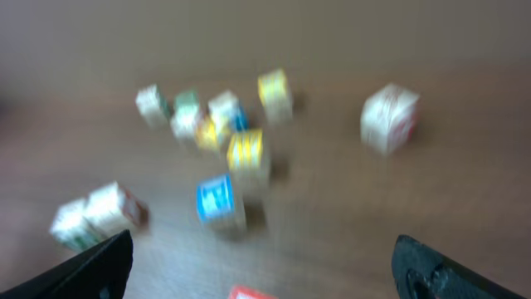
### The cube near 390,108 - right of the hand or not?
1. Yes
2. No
1

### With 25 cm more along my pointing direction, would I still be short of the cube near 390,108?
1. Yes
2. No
2

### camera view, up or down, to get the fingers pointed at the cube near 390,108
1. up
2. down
1

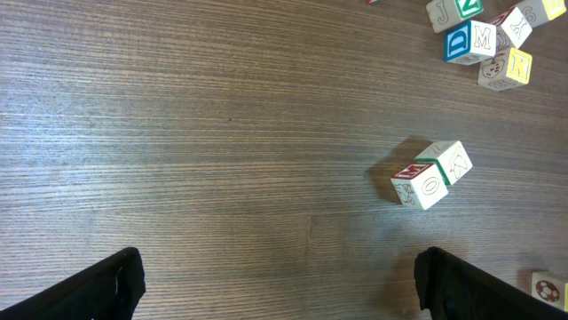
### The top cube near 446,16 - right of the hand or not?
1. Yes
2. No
1

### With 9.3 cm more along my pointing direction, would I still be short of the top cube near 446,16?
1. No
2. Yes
2

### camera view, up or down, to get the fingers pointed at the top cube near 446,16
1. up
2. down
1

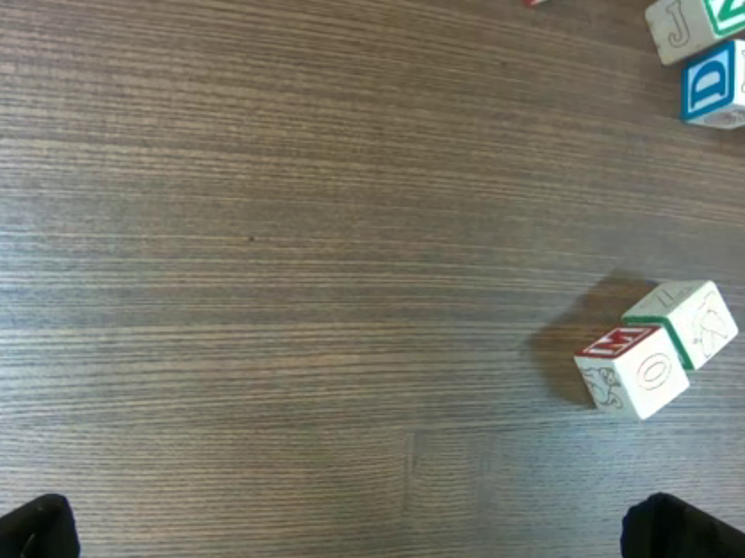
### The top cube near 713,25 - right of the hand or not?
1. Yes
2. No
1

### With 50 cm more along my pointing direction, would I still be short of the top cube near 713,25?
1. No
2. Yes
1

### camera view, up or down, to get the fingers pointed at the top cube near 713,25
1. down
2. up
2

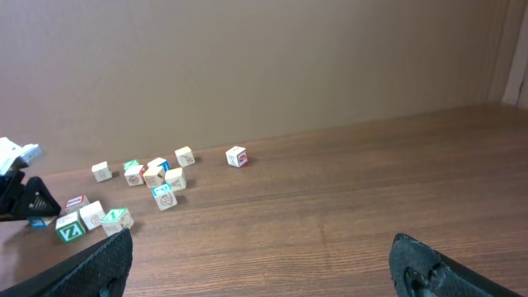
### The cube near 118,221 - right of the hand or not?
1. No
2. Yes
1

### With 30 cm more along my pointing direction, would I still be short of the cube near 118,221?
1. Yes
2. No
2

